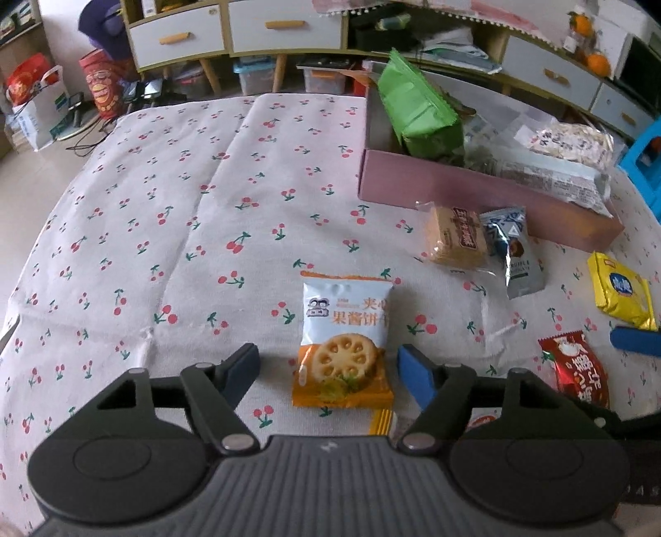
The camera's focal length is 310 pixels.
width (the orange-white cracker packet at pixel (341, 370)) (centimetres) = 4.1
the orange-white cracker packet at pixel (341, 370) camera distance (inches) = 5.5
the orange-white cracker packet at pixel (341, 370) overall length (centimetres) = 6.5
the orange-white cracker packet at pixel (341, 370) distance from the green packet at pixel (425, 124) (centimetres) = 13.1
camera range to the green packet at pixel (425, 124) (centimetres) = 14.0
